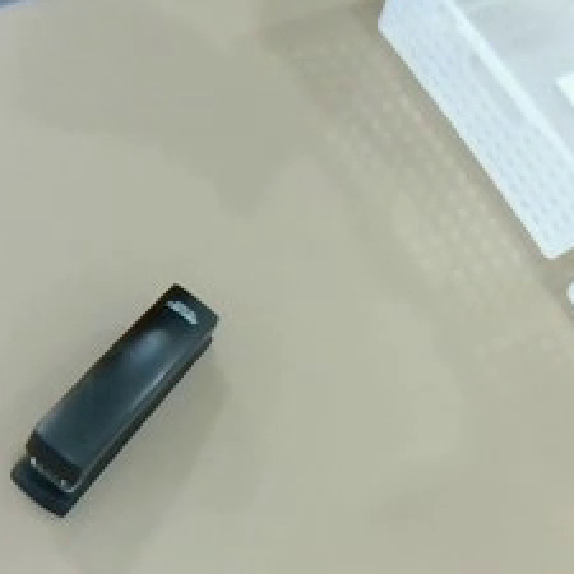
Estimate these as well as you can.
Prompt: the depth at the black stapler at pixel 126,383, in inches?
Response: 15.7 inches

Prompt: Does the width of the black stapler at pixel 126,383 exceed 1.7 inches? Write 1 for yes and 0 for no.
Response: 0

Prompt: Next: overall length of the black stapler at pixel 126,383. In inches, please.
Response: 4.7 inches

